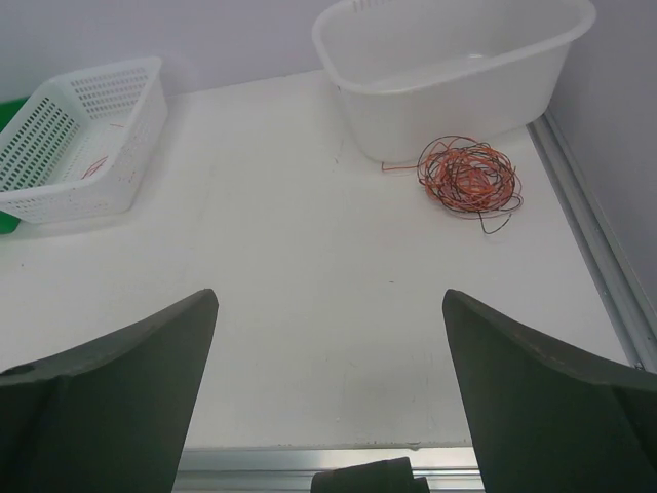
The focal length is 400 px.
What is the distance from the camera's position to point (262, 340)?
18.91 inches

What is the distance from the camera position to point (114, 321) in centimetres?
53.6

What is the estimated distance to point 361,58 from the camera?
2.283 feet

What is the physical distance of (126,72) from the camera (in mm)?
787

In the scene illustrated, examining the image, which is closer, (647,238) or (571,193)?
(647,238)

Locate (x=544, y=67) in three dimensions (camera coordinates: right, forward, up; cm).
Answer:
(27.7, 50.8, 22.8)

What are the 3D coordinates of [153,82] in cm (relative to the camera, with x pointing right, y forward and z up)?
(-31.8, 72.5, 29.7)

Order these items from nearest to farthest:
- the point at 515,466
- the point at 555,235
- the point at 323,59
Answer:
the point at 515,466 → the point at 555,235 → the point at 323,59

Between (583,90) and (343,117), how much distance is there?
14.67 inches

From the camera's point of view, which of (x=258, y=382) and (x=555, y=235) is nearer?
(x=258, y=382)

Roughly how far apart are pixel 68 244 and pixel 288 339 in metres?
0.430

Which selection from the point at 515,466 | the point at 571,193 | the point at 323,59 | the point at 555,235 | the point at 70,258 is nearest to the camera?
the point at 515,466

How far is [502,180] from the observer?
539 millimetres

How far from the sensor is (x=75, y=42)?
2.600 feet

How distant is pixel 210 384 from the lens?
0.459 metres

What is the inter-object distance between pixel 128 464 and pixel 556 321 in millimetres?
458

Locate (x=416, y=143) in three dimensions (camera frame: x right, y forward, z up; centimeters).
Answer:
(12.7, 57.7, 14.8)

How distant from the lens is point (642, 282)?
44.8 centimetres

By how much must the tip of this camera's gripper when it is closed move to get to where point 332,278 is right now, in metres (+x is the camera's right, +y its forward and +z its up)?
(0.006, 0.366, -0.024)

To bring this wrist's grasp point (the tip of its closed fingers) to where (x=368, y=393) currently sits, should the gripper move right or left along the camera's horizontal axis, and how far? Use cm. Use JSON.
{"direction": "right", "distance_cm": 4.4}

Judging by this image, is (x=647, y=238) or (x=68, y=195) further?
(x=68, y=195)

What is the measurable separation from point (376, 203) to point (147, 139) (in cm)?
43.7

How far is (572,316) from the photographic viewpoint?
435 millimetres

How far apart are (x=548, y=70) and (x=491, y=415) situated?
552 millimetres

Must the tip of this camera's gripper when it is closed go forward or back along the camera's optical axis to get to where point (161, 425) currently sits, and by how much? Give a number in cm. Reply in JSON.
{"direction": "back", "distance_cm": 4.7}

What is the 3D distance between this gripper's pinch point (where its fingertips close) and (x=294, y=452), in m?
0.319

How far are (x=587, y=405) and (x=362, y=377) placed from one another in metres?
0.389
